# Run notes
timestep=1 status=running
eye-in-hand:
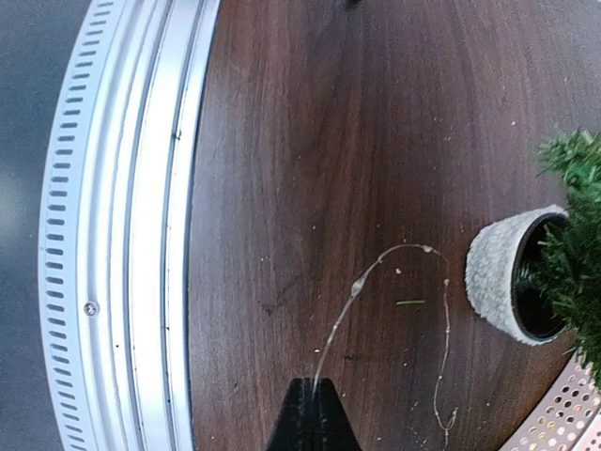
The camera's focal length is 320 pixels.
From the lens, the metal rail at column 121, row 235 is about 204 mm away.
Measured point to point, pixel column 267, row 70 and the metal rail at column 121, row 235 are 164 mm apart.
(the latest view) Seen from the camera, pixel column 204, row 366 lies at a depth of 209 mm.
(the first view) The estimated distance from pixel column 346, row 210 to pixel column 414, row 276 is 75 mm.
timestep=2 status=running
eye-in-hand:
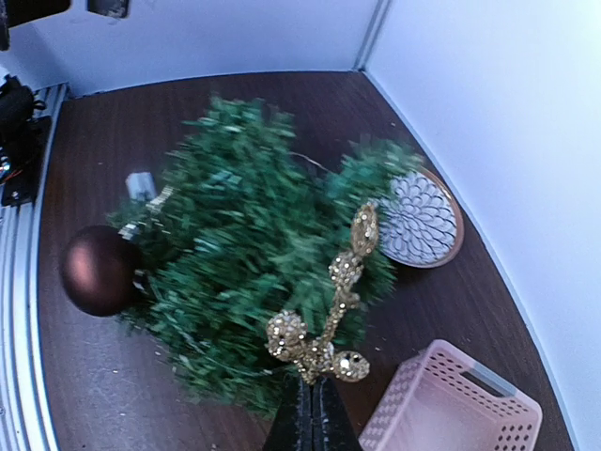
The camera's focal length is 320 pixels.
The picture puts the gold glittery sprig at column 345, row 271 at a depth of 82 mm.
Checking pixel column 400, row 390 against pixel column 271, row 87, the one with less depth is pixel column 400, row 390.
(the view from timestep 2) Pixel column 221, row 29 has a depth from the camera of 564 mm.
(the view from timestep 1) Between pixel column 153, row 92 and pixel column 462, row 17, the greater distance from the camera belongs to pixel column 462, row 17.
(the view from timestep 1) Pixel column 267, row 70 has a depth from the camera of 226 mm.
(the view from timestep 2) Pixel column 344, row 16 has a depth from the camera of 637 mm.
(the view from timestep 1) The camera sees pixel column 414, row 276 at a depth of 237 mm.
